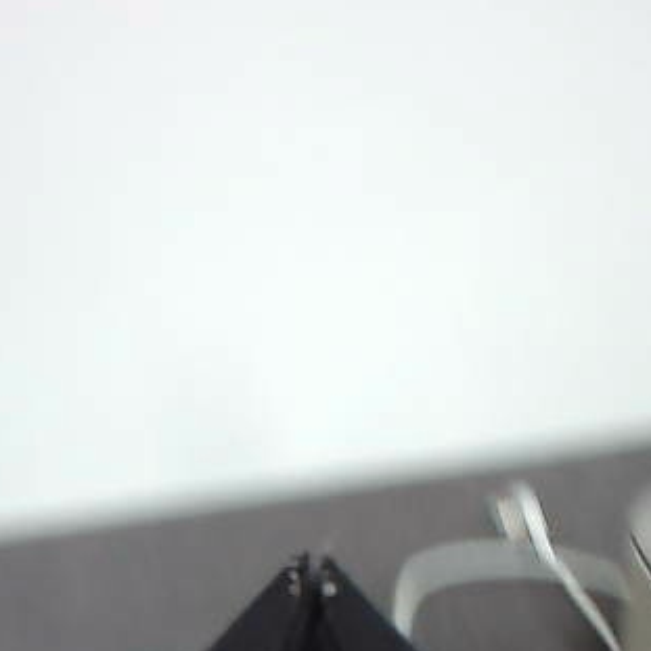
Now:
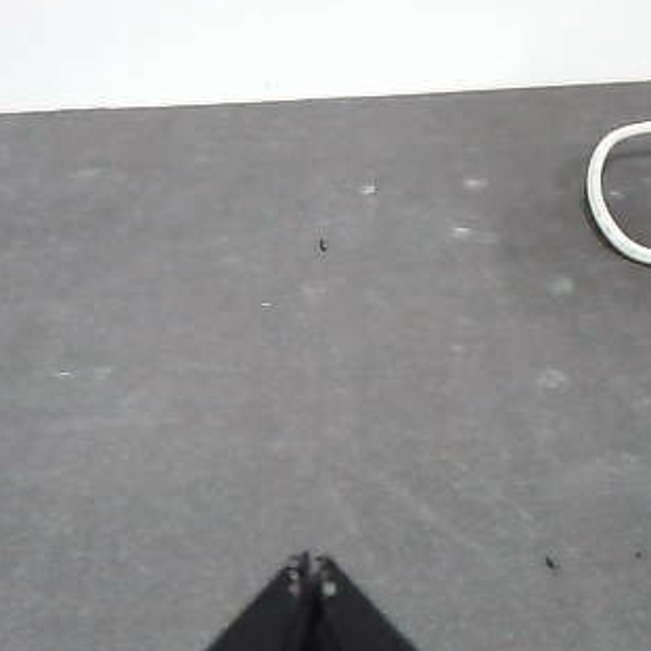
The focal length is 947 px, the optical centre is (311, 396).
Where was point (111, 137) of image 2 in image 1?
[5, 570]
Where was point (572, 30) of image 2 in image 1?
[382, 438]
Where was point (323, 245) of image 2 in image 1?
out of view
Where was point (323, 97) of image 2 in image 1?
[185, 500]
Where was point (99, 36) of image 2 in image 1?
out of view
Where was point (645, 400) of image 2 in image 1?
out of view
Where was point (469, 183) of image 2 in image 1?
hidden
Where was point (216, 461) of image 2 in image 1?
out of view
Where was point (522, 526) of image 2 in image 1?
out of view
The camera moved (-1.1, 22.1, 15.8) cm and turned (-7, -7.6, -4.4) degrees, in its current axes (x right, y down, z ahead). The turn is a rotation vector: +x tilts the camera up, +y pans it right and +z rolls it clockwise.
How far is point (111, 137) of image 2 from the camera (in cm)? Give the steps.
Match in image 1: (5, 570)
Lens distortion: small
Without the rotation = (5, 570) rotated by (7, 7.6, 4.4) degrees = (134, 431)
Disparity in y = 431 − 137 = 294 px
Pixels from centre = 431 − 396 = 35 px
Depth = (focal length × move down − pixels from centre × move ahead) ÷ disparity = (947 × 22.1 − 35 × 15.8) ÷ 294 = (20928.7 − 553) ÷ 294 = 20375.7 ÷ 294 = 69.3 cm
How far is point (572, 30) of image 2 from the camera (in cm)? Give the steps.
Match in image 1: (382, 438)
Lens distortion: small
Without the rotation = (382, 438) rotated by (7, 7.6, 4.4) degrees = (512, 332)
Disparity in y = 332 − 30 = 302 px
Pixels from centre = 332 − 396 = -64 px
Depth = (focal length × move down − pixels from centre × move ahead) ÷ disparity = (947 × 22.1 − (-64) × 15.8) ÷ 302 = (20928.7 − (-1011.2)) ÷ 302 = 21939.9 ÷ 302 = 72.6 cm
